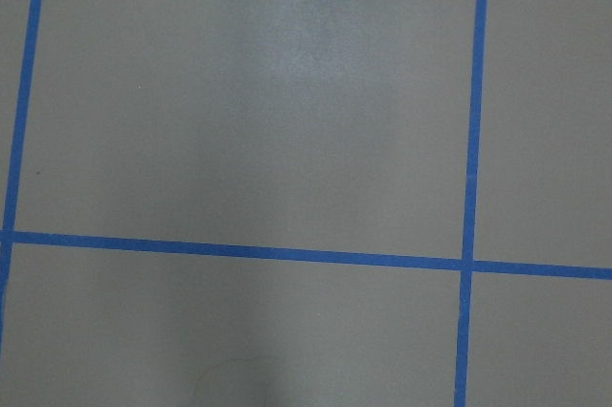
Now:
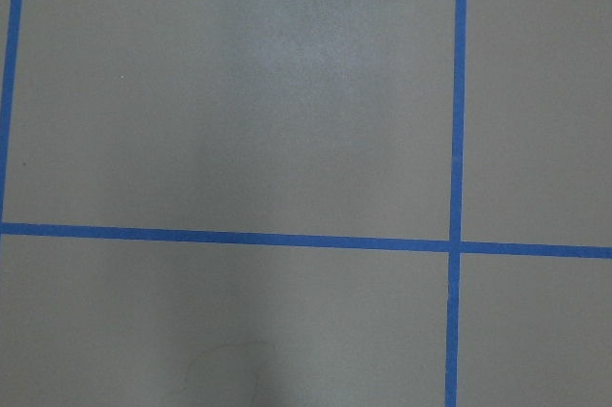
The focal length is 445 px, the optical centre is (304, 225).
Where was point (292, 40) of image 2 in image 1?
[309, 55]
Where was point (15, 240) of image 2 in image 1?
[26, 249]
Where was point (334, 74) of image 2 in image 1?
[351, 90]
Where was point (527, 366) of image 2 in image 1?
[536, 386]
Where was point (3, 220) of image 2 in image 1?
[15, 229]
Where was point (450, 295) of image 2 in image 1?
[461, 314]
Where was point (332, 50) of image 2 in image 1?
[350, 65]
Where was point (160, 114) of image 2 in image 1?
[175, 125]
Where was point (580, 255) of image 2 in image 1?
[592, 277]
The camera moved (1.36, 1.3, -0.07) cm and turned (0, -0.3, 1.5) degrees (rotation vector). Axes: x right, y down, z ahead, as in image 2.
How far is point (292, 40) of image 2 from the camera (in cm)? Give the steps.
Match in image 1: (309, 55)
Lens distortion: small
Corrected for the turn = (309, 55) rotated by (0, 0.3, -1.5) degrees = (307, 55)
Parallax in x = 307 - 292 = 15 px
Pixels from centre = 307 - 304 = 3 px
Depth = (focal length · move right - pixels from centre · move ahead) / parallax = (445 · 1.36 - 3 · (-0.07)) / 15 = (605.2 - (-0.21)) / 15 = 605.41 / 15 = 40.4 cm
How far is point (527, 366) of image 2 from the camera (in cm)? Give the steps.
Match in image 1: (536, 386)
Lens distortion: small
Corrected for the turn = (536, 386) rotated by (0, 0.3, -1.5) degrees = (543, 380)
Parallax in x = 543 - 527 = 16 px
Pixels from centre = 543 - 304 = 239 px
Depth = (focal length · move right - pixels from centre · move ahead) / parallax = (445 · 1.36 - 239 · (-0.07)) / 16 = (605.2 - (-16.73)) / 16 = 621.93 / 16 = 38.9 cm
